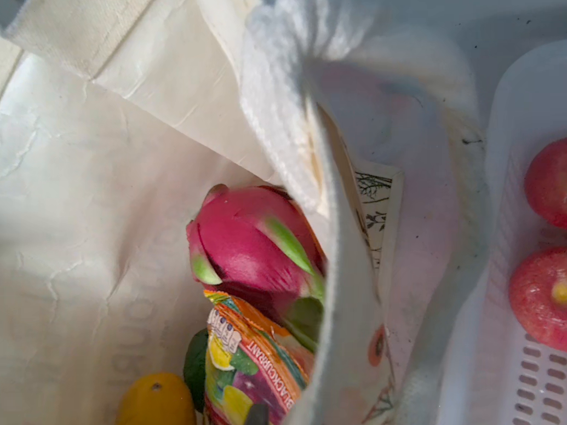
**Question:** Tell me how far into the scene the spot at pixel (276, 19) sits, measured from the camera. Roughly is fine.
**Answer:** around 7 centimetres

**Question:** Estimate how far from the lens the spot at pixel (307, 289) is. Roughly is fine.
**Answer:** around 22 centimetres

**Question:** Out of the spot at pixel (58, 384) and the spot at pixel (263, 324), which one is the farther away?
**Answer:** the spot at pixel (58, 384)

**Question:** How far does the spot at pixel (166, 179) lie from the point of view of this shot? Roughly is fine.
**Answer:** around 28 centimetres

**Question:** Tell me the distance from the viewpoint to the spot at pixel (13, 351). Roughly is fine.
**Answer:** around 22 centimetres

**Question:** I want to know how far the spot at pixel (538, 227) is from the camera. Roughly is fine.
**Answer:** around 28 centimetres

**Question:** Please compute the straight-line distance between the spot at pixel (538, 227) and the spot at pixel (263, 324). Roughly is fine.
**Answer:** around 22 centimetres

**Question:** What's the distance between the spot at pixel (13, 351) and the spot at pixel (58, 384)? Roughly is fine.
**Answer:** around 4 centimetres

